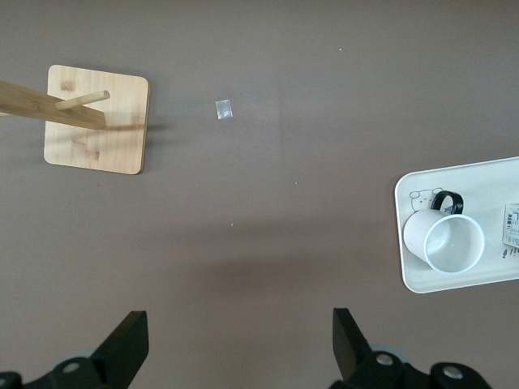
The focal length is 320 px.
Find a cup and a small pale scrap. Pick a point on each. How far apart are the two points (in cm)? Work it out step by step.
Cup: at (448, 241), depth ~ 55.8 cm
Small pale scrap: at (224, 109), depth ~ 52.3 cm
Gap in the image plane ~ 45.5 cm
Depth gap = 55.8 - 52.3 = 3.5 cm
Straight-line distance = sqrt(gap in the image plane**2 + depth gap**2) = sqrt(45.5**2 + 3.5**2) = 45.6 cm
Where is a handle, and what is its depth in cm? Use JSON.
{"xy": [456, 198], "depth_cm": 52.0}
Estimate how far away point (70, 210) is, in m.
0.54
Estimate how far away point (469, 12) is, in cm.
51.3
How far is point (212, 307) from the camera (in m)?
0.56
